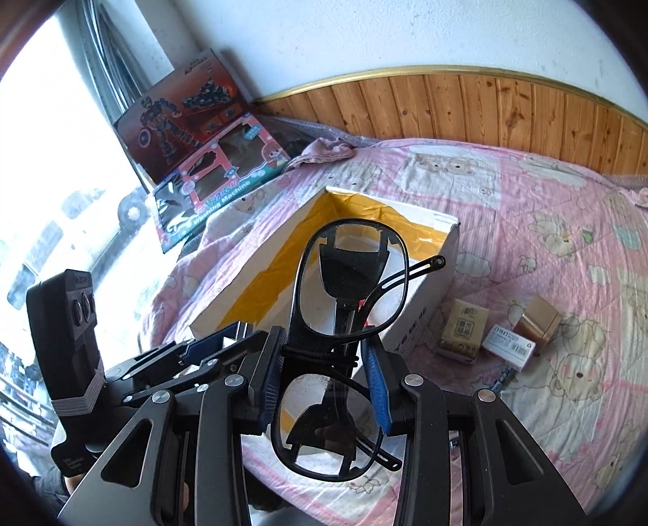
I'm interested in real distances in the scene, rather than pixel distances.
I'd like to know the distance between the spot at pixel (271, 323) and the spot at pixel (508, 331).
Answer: Just about 35.2 centimeters.
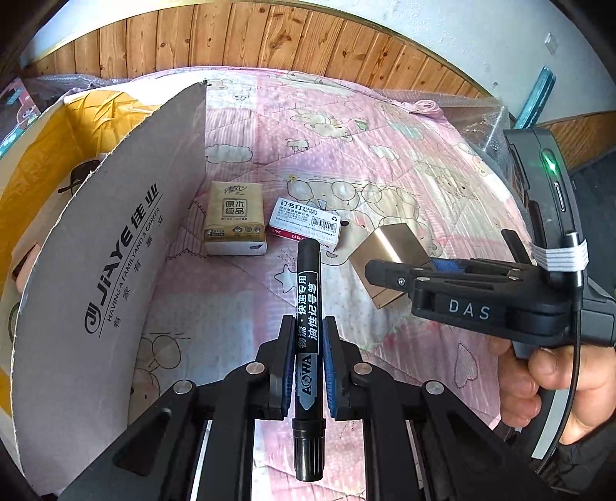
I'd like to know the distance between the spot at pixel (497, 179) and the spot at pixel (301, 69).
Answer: Just about 59.5 centimeters.
